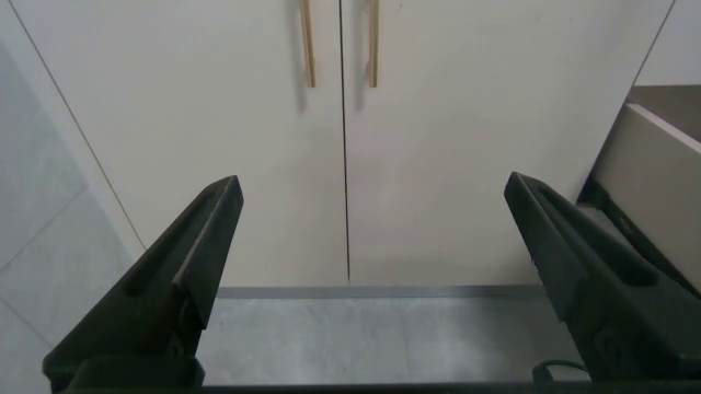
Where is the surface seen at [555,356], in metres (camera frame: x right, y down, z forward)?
(0.425, 0.321, 0.734)

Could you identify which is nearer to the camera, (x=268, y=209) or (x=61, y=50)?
(x=61, y=50)

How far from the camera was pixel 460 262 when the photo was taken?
0.713 m

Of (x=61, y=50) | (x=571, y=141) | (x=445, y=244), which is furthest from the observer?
(x=445, y=244)

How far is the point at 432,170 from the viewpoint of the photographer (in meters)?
0.572

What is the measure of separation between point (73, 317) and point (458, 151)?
2.188ft

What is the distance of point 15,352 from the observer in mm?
472

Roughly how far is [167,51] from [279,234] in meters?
0.344

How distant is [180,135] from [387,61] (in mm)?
321

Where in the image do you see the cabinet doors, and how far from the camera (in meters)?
(345,131), 0.529 meters

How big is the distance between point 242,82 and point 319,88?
4.09 inches

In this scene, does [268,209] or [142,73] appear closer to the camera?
[142,73]

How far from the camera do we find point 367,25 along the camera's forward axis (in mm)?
436

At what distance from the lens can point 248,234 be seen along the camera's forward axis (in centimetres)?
65.7

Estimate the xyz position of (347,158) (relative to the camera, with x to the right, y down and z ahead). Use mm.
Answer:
(-6, -69, 558)

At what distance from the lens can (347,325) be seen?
0.792 metres

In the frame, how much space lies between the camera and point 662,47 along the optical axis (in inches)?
17.85

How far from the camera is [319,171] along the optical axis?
57.3cm
